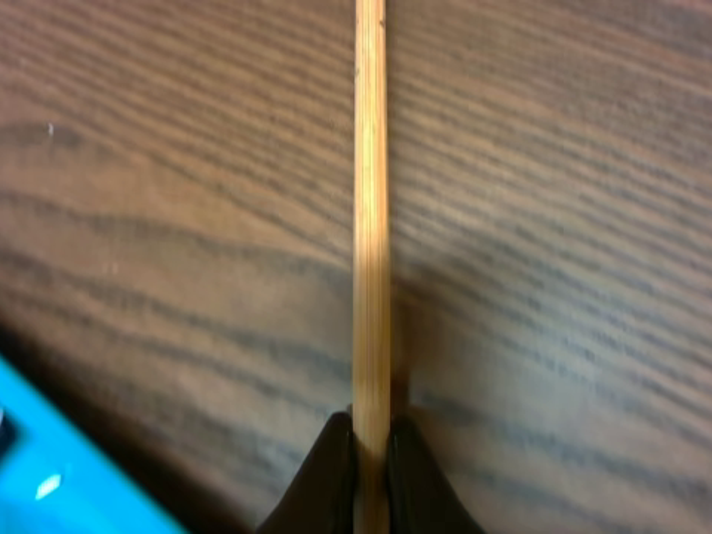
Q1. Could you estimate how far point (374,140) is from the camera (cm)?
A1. 11.1 cm

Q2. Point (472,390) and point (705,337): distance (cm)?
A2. 4.8 cm

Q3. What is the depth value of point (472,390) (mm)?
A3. 99 mm

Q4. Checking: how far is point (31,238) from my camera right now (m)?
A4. 0.123 m

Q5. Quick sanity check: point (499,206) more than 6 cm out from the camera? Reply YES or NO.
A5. YES

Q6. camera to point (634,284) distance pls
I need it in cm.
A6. 9.8 cm

